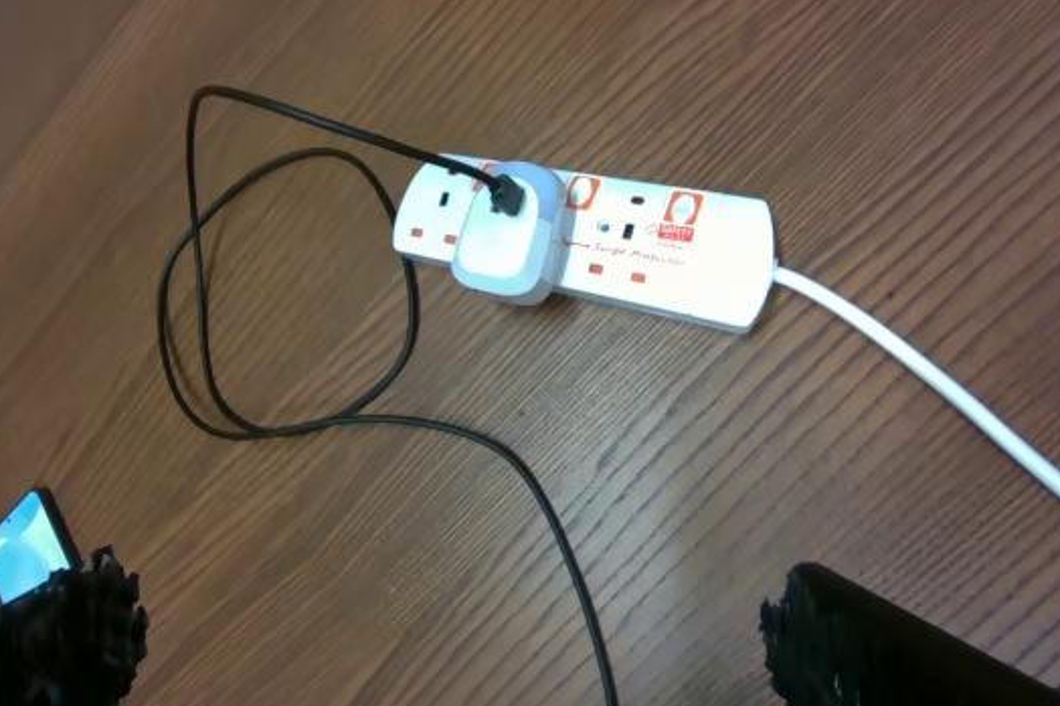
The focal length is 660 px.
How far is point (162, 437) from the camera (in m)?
0.463
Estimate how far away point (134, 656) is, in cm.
9.4
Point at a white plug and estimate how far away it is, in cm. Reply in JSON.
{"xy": [504, 247], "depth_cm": 32.3}
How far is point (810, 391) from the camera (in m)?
0.317
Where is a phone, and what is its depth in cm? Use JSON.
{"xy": [29, 549], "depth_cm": 48.2}
